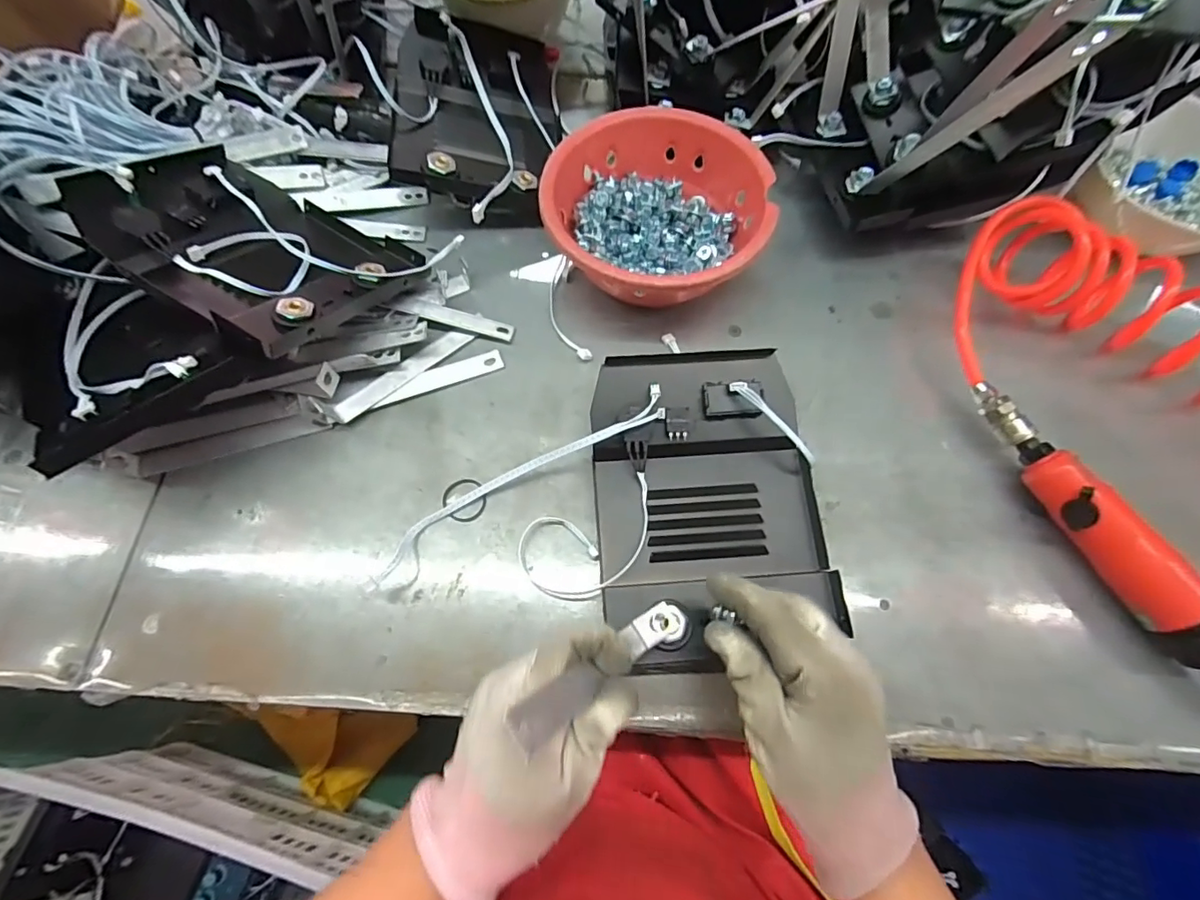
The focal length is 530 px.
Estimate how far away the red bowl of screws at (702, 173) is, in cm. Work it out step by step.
Edges: (539, 206), (778, 206)
Physical size ~ 19.5 cm
Apparent size = 778 - 539 = 239 px
Distance = focal length * physical size / apparent size = 530 * 19.5 / 239 = 43.2 cm
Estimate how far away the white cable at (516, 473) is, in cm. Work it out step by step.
Edges: (370, 581), (661, 407)
Physical size ~ 24.1 cm
Apparent size = sqrt((661 - 370)**2 + (581 - 407)**2) = 339 px
Distance = focal length * physical size / apparent size = 530 * 24.1 / 339 = 37.7 cm
